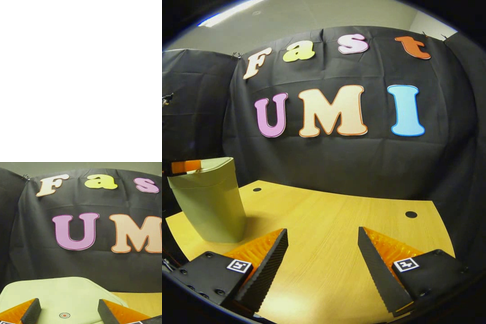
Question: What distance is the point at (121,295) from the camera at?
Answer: 620 mm.

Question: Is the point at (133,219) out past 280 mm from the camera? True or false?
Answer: True.

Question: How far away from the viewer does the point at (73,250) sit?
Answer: 752 mm.

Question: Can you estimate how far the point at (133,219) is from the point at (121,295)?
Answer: 546 mm.

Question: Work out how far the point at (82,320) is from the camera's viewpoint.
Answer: 117 mm.

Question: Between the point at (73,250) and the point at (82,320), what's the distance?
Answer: 640 mm.

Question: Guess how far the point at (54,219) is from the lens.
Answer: 763 mm.

